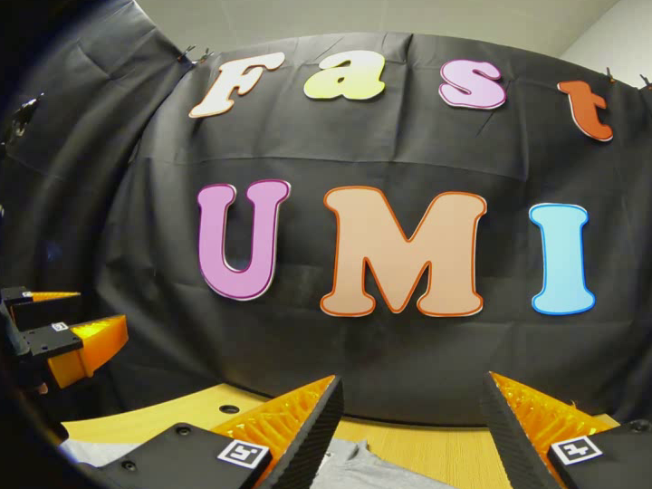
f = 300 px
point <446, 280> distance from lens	0.58 meters
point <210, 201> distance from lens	0.71 meters
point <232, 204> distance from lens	0.71 meters
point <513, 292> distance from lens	0.54 meters
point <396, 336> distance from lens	0.60 meters
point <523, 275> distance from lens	0.54 meters
